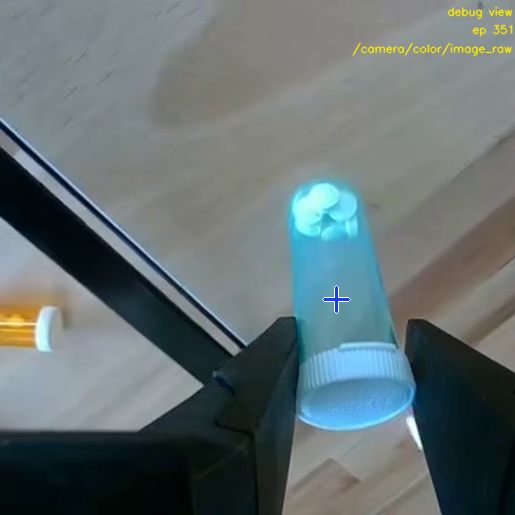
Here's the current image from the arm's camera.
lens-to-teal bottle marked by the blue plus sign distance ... 10.5 centimeters
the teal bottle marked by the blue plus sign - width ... 2.2 centimeters
